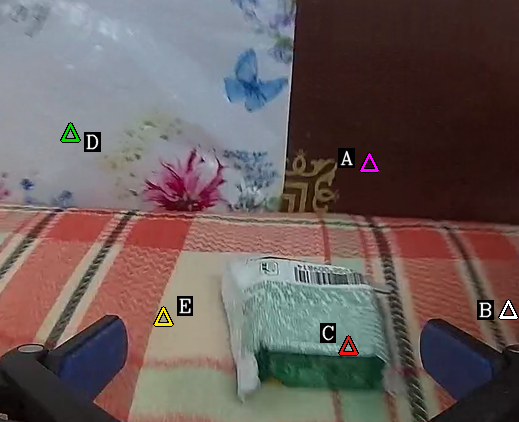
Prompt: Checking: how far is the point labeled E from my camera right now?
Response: ~7.5 inches

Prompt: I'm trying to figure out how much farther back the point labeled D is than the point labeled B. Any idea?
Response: ~2.7 inches

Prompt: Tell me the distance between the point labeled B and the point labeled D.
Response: ~10.7 inches

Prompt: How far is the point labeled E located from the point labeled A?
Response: ~6.4 inches

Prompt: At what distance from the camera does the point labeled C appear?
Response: ~6.2 inches

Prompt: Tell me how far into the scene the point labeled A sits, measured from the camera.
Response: ~11.1 inches

